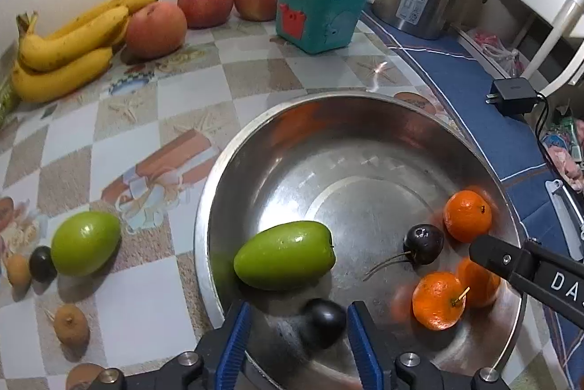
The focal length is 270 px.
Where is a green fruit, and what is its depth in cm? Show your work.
Pixel: (289, 255)
Edges: (234, 268), (332, 246)
Apparent size = √((332 - 234)² + (268 - 246)²) = 100 px
Real size ≈ 5.3 cm
Distance from the camera = focal length × real size / apparent size = 270 × 5.3 / 100 = 14.3 cm
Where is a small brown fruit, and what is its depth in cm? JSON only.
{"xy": [71, 328], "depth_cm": 11.9}
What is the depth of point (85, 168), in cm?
17.7
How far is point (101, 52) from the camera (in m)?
0.199
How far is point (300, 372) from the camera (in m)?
0.138
